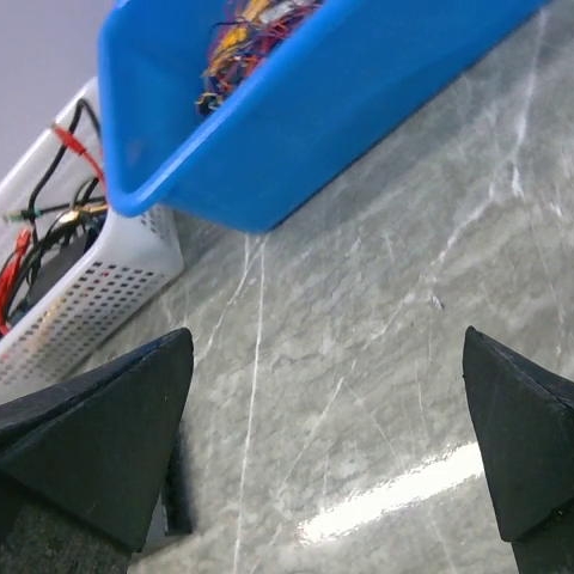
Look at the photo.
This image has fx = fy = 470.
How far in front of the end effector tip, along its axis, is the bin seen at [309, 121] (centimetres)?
21.0 centimetres forward.

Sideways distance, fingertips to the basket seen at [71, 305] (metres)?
For the basket seen at [71, 305]: 0.237 metres to the left.

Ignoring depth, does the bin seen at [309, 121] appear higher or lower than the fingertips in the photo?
In the photo, the bin seen at [309, 121] appears higher than the fingertips.

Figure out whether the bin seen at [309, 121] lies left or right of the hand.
Going by the photo, left.

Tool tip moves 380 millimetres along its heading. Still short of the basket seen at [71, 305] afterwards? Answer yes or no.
no

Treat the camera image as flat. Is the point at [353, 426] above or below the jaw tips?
In the camera image, the point at [353, 426] is below the jaw tips.

